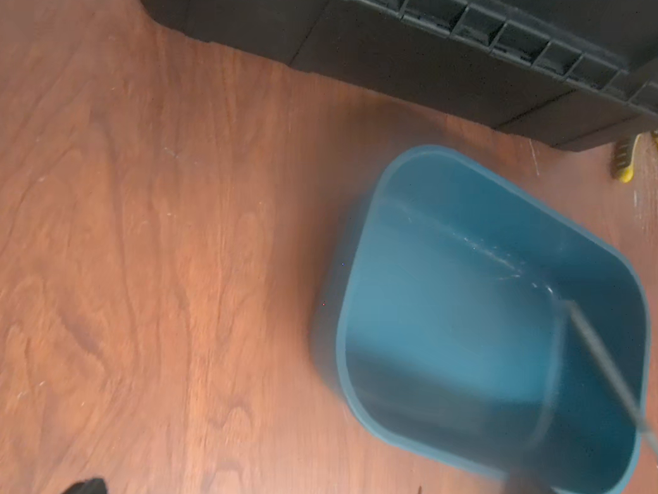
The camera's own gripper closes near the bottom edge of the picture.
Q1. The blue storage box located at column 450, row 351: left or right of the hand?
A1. Right.

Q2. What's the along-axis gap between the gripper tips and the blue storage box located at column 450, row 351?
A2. 7.5in.

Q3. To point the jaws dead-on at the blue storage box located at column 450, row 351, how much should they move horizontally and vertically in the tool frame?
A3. 4.2in to the right; 4.8in down.

